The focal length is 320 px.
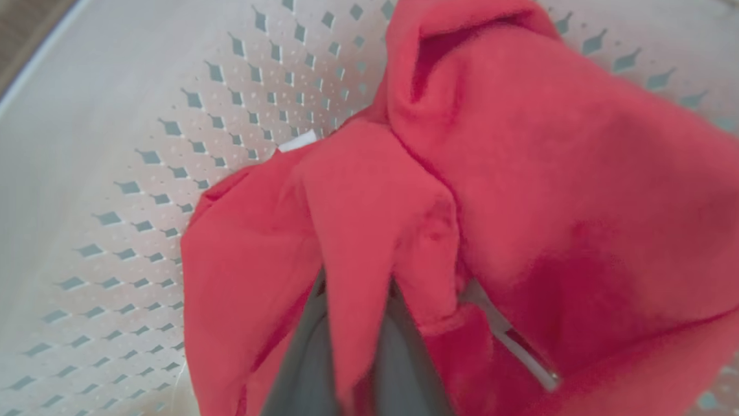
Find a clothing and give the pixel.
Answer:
[531,173]

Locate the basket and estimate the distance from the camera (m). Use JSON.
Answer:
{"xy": [142, 109], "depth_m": 0.098}

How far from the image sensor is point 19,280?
89 millimetres

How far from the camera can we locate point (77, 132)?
3.36 inches

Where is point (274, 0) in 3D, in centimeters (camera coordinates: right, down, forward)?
(-3.2, -6.9, 10.3)

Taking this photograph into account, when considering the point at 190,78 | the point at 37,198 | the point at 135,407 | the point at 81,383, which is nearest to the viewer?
the point at 37,198

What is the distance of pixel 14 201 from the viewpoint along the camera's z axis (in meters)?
0.079

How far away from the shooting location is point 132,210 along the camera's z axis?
0.382 feet

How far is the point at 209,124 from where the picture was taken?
12.5cm

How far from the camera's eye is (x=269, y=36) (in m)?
0.112

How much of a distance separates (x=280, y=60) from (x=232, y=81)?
0.020 metres

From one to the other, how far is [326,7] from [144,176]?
90 mm

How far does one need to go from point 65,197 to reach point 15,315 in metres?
0.042

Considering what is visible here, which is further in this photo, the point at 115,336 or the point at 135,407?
the point at 135,407

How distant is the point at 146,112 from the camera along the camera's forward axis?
10.0cm

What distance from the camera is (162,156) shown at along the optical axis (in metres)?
0.115

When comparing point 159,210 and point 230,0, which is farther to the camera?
point 159,210

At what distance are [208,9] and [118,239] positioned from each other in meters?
0.090

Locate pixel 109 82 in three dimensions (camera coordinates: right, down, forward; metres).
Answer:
(-0.074, -0.036, 0.085)
